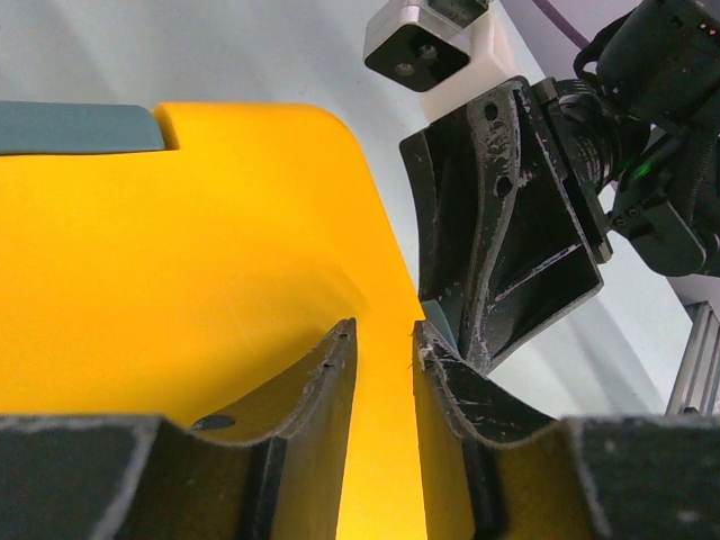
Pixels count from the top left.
Query: Say how far the spot at (172, 195) is from the blue-grey trim strip @ (15, 118). Give it in inches.
Result: 1.4 in.
Query: Along the viewing direction, how far away is the spot at (477, 132) (inches)?
Result: 8.3 in.
Query: Given the spot at (509, 419) and the spot at (172, 195), return the one farther from the camera.
Result: The spot at (172, 195).
Query: For this photo, is the spot at (416, 142) or the blue-grey trim strip @ (15, 118) closer to the camera?
Result: The blue-grey trim strip @ (15, 118).
